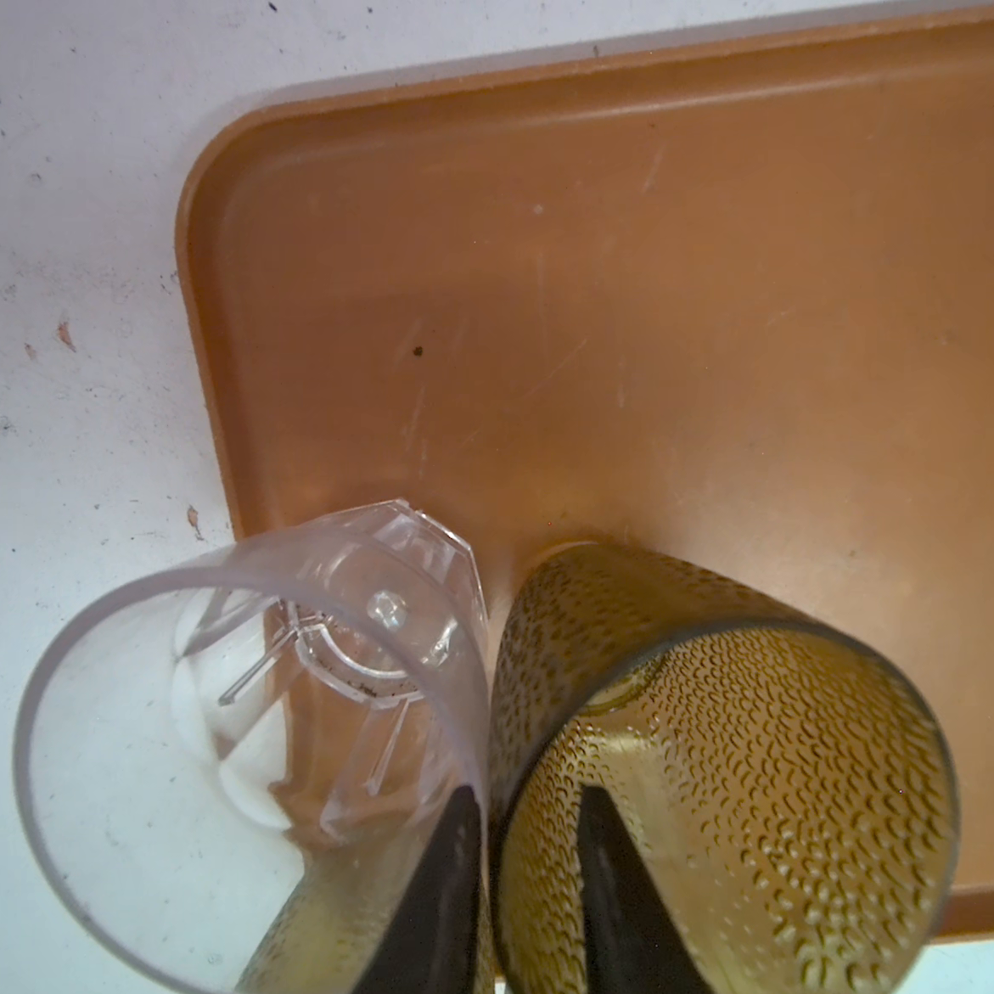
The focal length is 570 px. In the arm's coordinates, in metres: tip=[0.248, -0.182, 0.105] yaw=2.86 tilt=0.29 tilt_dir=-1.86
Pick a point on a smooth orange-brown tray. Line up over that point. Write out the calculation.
Smooth orange-brown tray: pixel (872, 316)
Where the gripper would land: (522, 613)
Gap right in the picture ≈ 0.102 m
Gap up in the picture ≈ 0.088 m
Picture right, in the arm's axes = (cos(yaw), sin(yaw)) = (cos(2.86), sin(2.86)) = (-0.961, 0.278)
Picture up, in the arm's axes = (-sin(yaw), cos(yaw)) = (-0.278, -0.961)
Move = gap right · picture right + gap up · picture up = 0.102 · (-0.961, 0.278) + 0.088 · (-0.278, -0.961) = (-0.122, -0.056) m
Goal = tip + move = (0.248, -0.182) + (-0.122, -0.056) = (0.126, -0.238) m
Distance to move = √((-0.122)² + (-0.056)²) = 0.134 m
Lined up already (within 0.02 m)? 0.134 ≥ 0.02, so no
